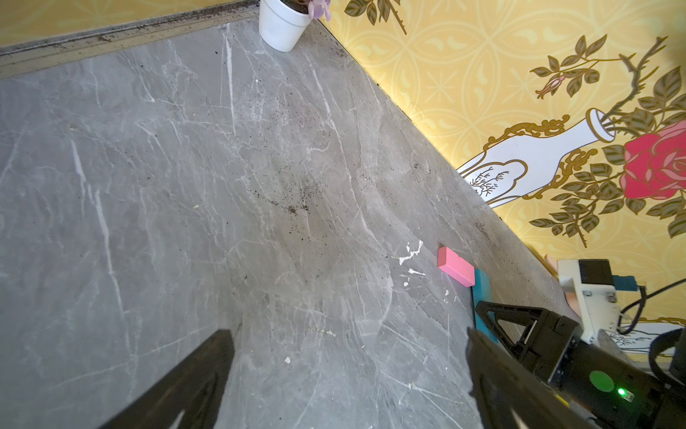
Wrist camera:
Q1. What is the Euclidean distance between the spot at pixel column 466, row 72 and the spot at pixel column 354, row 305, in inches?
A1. Approximately 16.0 inches.

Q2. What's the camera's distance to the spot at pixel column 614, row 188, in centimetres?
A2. It's 42.7 centimetres away.

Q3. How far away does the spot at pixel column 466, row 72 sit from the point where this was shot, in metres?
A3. The depth is 0.414 metres.

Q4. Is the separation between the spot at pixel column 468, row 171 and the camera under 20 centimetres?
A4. No

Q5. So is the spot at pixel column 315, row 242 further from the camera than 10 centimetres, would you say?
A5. Yes

